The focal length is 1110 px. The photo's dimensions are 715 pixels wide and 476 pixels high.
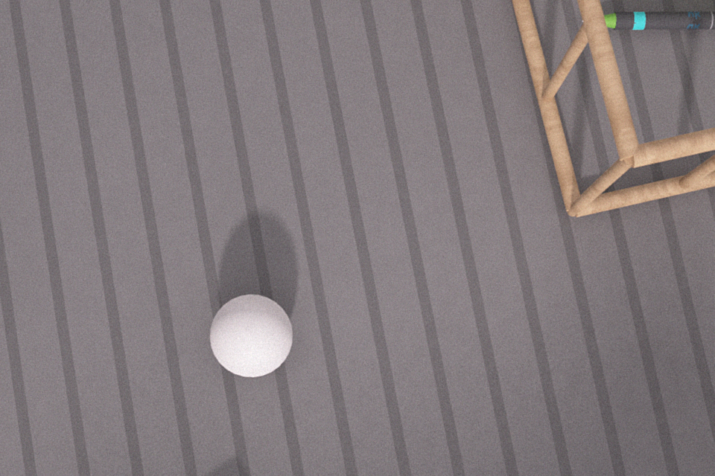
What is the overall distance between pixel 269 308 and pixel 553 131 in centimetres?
14.9

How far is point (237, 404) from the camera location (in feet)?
1.587

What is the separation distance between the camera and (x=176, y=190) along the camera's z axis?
1.634 feet

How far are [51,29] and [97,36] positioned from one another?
2.2 centimetres

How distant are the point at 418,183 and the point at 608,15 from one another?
0.380 ft

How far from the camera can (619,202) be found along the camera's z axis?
1.601ft

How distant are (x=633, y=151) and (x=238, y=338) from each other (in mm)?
176

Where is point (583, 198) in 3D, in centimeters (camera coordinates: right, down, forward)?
(9.4, -1.7, 46.0)

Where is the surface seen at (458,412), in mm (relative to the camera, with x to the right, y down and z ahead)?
(44, 76, 483)

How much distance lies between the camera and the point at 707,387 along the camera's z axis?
484 millimetres

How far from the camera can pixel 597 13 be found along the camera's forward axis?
0.392m

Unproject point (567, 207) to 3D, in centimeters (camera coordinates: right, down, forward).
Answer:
(9.3, -1.4, 48.9)

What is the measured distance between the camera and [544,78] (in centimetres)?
49.6

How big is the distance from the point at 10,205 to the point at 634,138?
0.909 ft

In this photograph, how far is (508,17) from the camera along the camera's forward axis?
0.509 metres

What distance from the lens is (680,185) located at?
0.487 m

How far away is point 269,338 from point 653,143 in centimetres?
17.3

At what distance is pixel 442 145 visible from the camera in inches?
19.71
